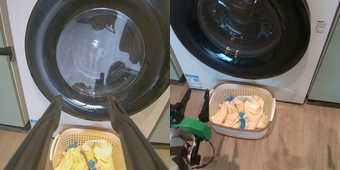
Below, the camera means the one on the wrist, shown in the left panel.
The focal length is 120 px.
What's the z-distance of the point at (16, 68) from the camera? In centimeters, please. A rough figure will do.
45

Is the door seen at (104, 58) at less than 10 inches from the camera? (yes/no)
no

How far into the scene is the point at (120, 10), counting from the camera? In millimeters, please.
322

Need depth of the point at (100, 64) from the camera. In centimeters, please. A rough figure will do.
42

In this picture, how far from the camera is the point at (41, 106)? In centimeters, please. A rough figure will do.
52

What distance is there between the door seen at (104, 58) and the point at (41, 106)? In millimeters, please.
340

